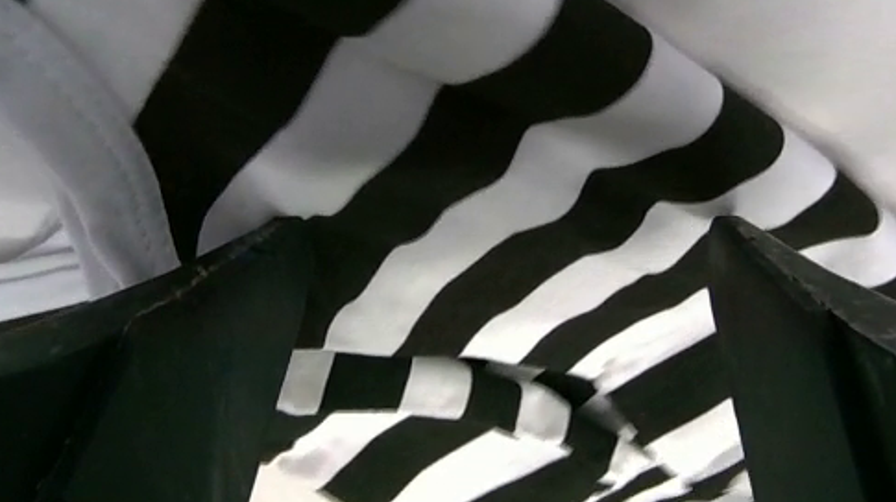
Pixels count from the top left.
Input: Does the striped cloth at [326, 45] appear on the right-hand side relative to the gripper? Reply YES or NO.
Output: NO
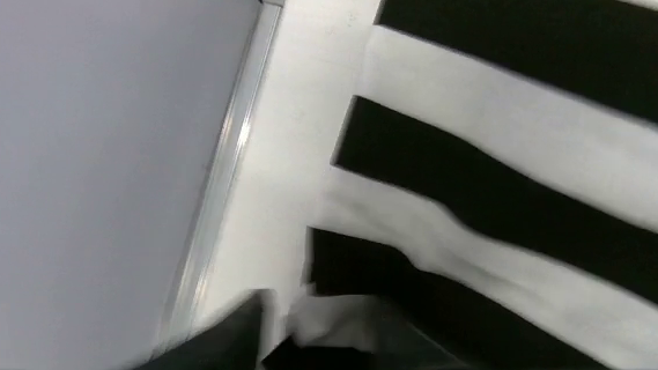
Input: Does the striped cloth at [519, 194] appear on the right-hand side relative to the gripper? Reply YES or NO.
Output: YES
